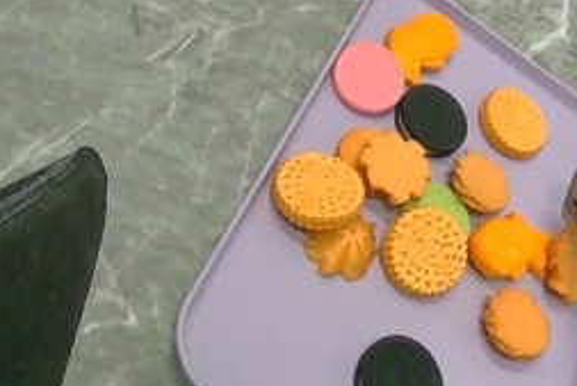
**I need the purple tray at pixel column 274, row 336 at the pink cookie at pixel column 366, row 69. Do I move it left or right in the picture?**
Right.

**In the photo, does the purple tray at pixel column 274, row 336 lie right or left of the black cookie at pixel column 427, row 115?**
Left.

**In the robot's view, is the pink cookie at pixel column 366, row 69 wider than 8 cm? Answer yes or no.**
No.

